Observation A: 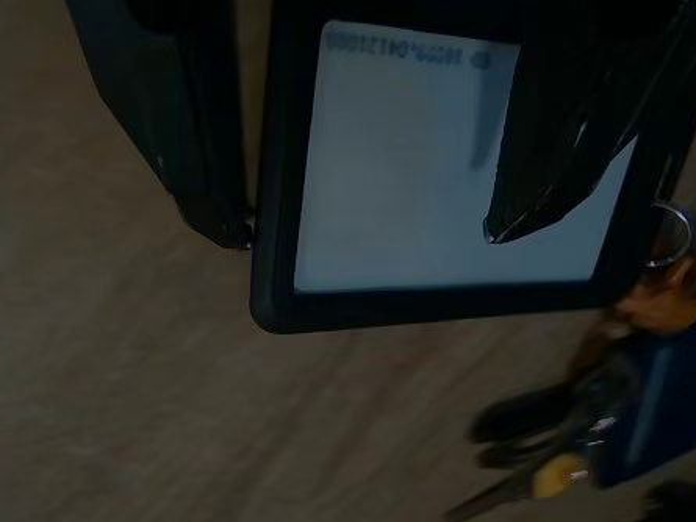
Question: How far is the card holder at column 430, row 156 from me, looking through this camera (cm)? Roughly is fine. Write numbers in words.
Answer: Thirteen centimetres

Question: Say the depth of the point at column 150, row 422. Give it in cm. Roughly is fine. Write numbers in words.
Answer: Thirteen centimetres

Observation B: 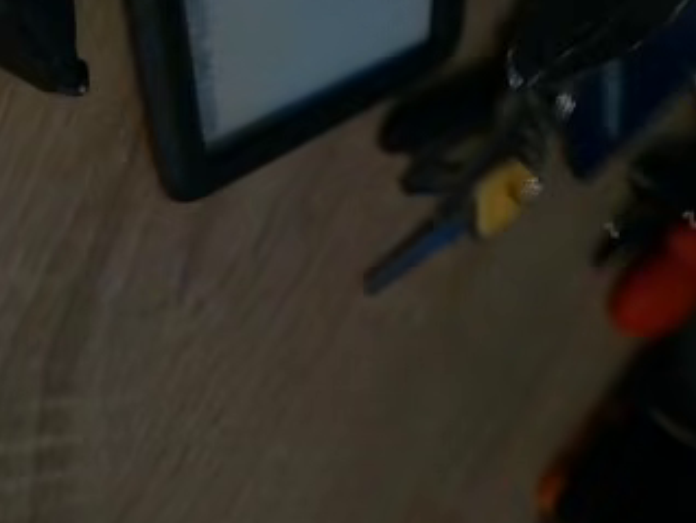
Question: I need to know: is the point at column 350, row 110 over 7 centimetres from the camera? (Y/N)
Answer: Y

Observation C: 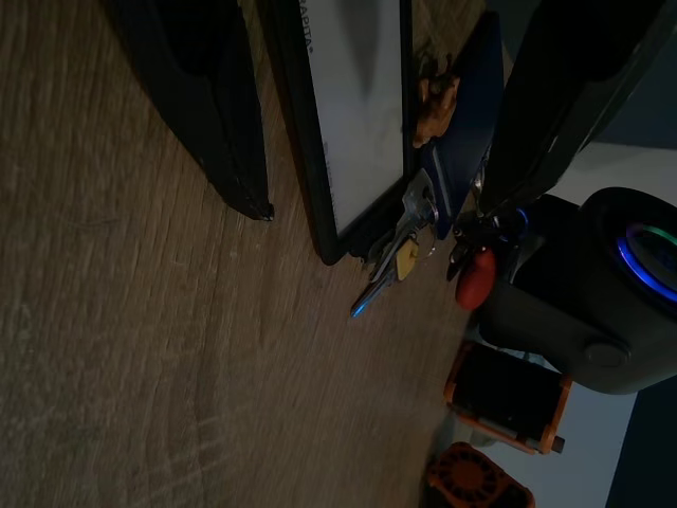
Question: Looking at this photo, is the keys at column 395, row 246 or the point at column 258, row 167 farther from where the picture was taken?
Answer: The keys at column 395, row 246

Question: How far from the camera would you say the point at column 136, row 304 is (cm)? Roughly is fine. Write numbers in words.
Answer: Ten centimetres

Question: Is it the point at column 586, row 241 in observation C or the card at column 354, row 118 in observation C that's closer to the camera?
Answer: The card at column 354, row 118 in observation C

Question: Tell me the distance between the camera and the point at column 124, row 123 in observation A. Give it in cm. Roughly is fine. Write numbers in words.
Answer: Eight centimetres

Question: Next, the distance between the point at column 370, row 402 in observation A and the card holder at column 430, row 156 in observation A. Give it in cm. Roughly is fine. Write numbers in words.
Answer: Seven centimetres

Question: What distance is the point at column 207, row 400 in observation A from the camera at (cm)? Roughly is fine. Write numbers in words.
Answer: Thirteen centimetres

